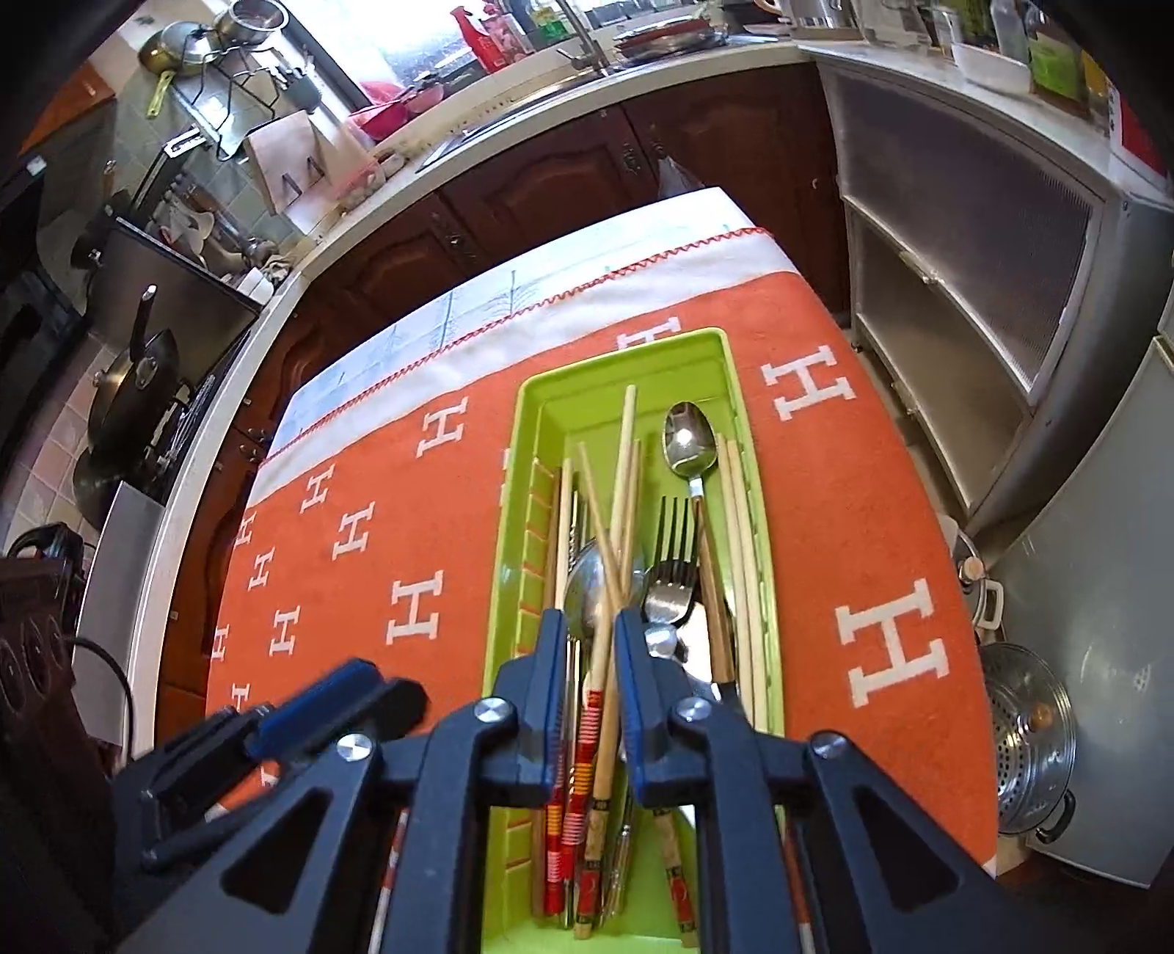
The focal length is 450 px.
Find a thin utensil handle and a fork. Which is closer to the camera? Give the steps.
Thin utensil handle: pixel (723, 674), depth ≈ 16.6 cm
Fork: pixel (674, 568), depth ≈ 19.9 cm
Comparison: 16.6 < 19.9
Closer to the camera: thin utensil handle
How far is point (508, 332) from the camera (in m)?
0.370
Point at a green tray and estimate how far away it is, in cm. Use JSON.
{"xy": [569, 405], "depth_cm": 26.0}
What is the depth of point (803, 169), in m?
0.620
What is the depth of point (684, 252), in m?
0.330
